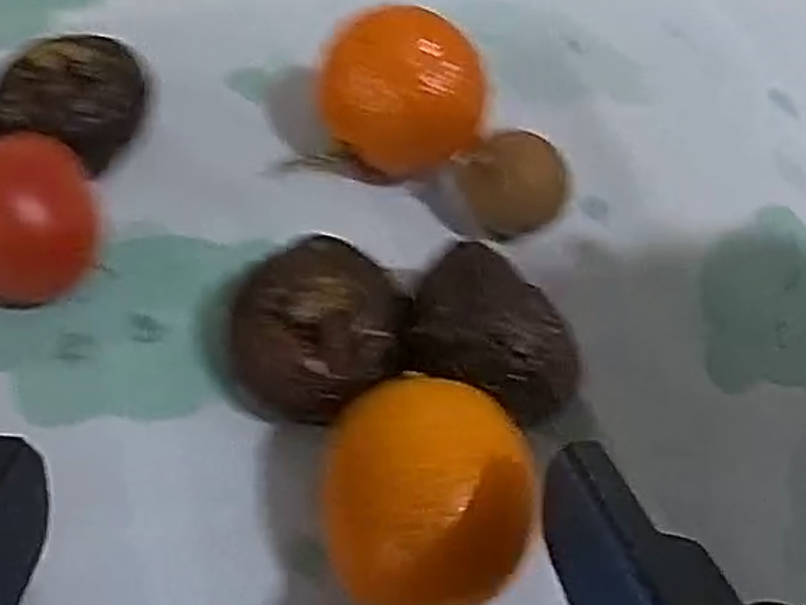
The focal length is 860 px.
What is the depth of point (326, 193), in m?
0.199
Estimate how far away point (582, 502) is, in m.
0.095
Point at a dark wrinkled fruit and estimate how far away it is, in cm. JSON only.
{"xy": [479, 327], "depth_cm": 14.7}
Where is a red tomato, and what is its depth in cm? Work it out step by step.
Position in the image: (20, 200)
Opposite edges: (21, 133), (21, 304)
Size in the image = 304 − 133 = 171 px
Real size ≈ 3.4 cm
Depth = focal length × real size / size in the image = 860 × 3.4 / 171 = 17.1 cm
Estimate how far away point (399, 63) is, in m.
0.183
